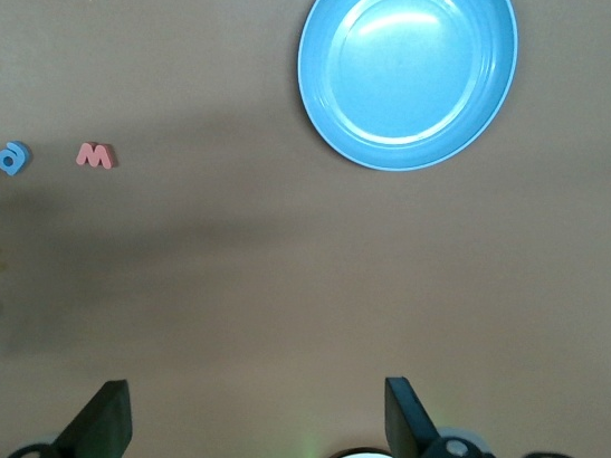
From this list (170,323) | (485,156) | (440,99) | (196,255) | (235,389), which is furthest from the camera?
(235,389)

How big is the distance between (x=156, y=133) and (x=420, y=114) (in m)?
0.262

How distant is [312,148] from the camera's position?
441mm

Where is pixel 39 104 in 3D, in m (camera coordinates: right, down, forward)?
(-0.264, -0.124, 0.414)

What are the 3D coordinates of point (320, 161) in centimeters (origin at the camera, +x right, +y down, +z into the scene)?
(1.4, -7.0, 44.7)

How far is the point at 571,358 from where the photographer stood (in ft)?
1.814

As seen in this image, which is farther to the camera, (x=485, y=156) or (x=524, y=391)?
(x=524, y=391)

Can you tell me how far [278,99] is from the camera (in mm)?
421

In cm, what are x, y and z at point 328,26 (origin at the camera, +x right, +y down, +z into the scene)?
(2.1, -18.3, 38.8)

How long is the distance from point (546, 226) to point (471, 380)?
0.220 metres

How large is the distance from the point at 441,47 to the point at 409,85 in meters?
0.043

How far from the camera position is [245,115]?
0.426 m

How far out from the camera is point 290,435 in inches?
23.41

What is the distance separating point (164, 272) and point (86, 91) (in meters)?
0.208

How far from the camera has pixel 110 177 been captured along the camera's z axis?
44.6 centimetres

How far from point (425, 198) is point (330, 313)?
174 mm

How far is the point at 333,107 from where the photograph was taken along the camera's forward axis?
1.365 feet

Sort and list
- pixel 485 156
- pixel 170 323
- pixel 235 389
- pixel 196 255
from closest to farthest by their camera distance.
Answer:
pixel 485 156 < pixel 196 255 < pixel 170 323 < pixel 235 389

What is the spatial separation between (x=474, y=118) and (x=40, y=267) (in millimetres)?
496

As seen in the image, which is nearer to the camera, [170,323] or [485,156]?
[485,156]

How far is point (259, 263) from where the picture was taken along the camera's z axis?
1.608ft

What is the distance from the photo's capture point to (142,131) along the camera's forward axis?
42.8 cm
